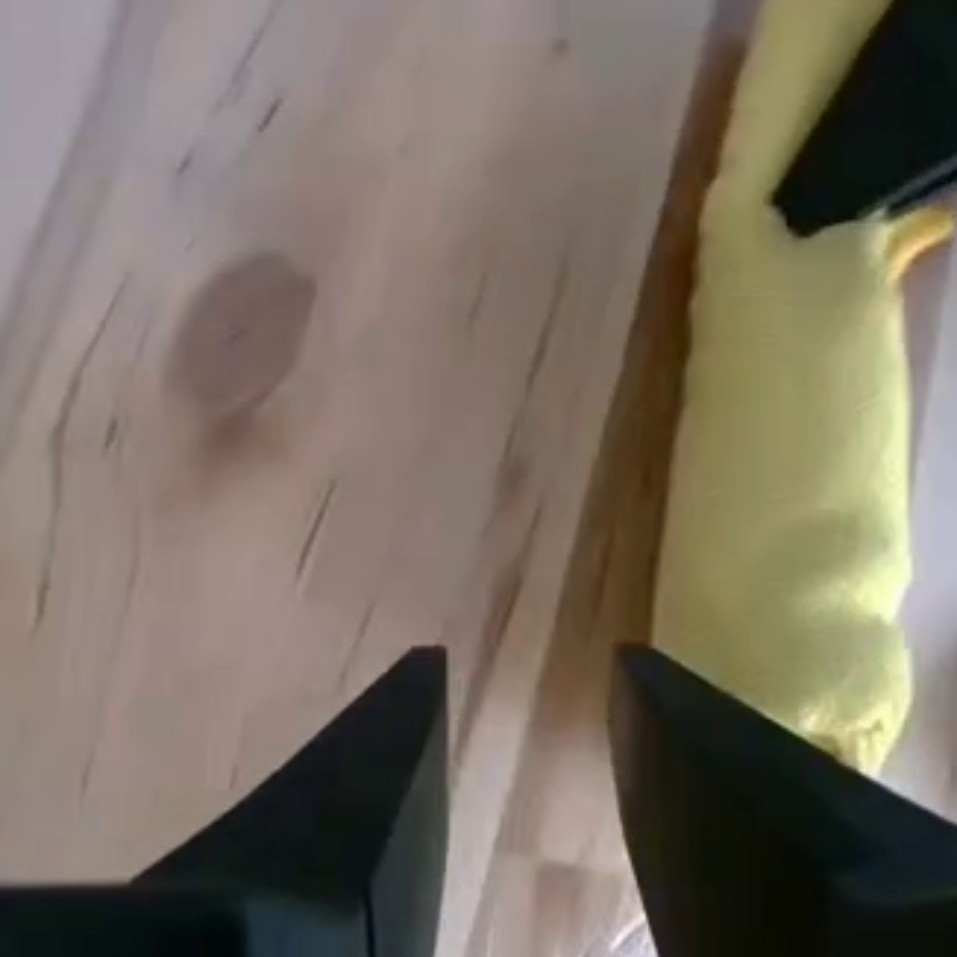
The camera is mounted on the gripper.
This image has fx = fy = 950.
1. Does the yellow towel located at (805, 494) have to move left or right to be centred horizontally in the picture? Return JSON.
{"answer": "left"}
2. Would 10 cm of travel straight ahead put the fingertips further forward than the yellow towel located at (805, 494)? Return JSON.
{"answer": true}
